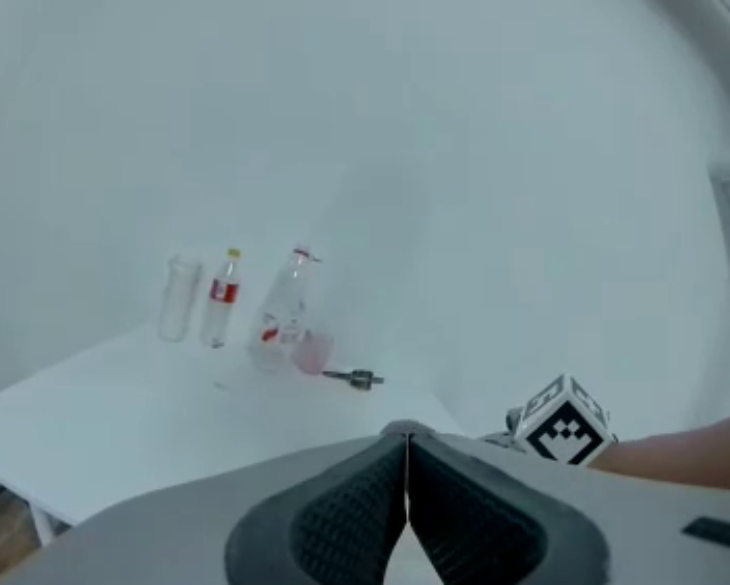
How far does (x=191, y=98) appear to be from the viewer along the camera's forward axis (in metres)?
0.69

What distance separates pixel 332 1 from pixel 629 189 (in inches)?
46.43

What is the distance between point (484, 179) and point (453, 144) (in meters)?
0.13

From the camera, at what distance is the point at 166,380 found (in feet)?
1.77

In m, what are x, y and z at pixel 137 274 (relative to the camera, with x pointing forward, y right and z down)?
(0.726, -0.583, -0.041)

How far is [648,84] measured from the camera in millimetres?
833

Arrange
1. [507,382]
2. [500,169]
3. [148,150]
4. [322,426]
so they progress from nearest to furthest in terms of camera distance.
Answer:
[322,426]
[148,150]
[500,169]
[507,382]

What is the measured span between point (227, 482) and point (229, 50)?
3.202ft

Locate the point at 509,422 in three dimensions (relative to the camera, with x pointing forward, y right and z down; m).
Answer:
(0.306, 0.154, 0.144)

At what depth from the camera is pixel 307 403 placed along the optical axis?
2.115 ft

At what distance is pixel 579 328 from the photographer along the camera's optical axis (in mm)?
916

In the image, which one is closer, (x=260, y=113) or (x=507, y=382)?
(x=260, y=113)

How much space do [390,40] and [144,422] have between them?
1024 mm

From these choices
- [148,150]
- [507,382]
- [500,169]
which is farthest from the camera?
[507,382]

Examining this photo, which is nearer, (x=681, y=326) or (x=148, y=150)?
(x=148, y=150)

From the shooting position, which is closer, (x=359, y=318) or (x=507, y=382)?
(x=359, y=318)

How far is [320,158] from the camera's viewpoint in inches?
29.52

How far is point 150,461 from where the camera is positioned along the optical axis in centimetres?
34.4

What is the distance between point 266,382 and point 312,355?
148mm

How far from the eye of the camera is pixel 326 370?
32.65 inches

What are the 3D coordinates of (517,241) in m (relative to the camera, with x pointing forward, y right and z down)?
(0.845, 0.447, -0.150)

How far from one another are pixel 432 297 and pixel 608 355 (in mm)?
763

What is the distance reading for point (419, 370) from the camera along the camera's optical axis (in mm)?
864
